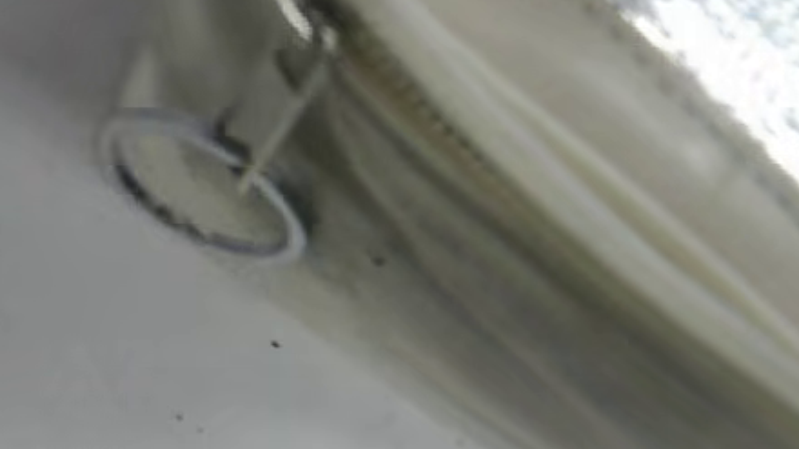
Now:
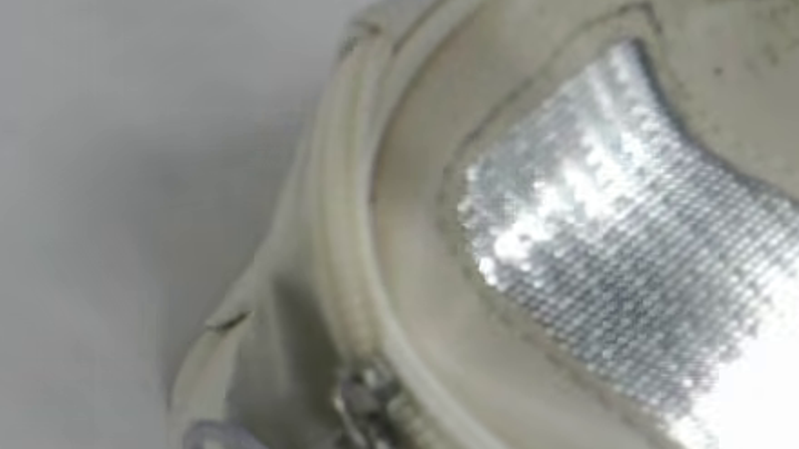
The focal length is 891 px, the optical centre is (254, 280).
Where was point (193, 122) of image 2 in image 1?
out of view
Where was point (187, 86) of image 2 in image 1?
out of view
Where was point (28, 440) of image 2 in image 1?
out of view
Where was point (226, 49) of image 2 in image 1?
out of view
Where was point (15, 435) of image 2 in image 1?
out of view
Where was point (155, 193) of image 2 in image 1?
out of view
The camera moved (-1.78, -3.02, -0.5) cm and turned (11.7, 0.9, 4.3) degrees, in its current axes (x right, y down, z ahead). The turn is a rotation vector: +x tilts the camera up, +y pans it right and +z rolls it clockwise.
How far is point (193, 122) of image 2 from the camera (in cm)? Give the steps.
Match in image 1: out of view, so can't triangulate
Depth ≈ 25.7 cm
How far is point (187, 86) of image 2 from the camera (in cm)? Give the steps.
Match in image 1: out of view, so can't triangulate
Depth ≈ 26.1 cm
